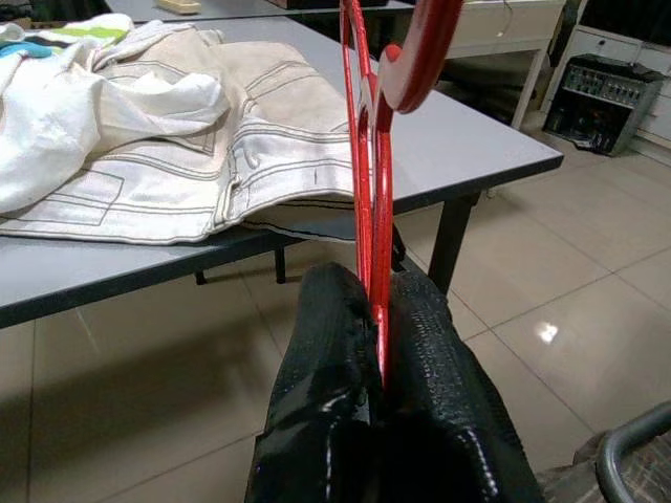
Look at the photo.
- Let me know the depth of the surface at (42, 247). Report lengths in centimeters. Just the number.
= 27.4
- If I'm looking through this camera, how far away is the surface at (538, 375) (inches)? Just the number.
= 38.5
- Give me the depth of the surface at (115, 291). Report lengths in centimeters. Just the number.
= 27.0
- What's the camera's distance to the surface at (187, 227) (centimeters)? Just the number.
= 28.8
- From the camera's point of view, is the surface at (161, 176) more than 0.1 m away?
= Yes.
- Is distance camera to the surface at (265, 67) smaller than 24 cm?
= No.
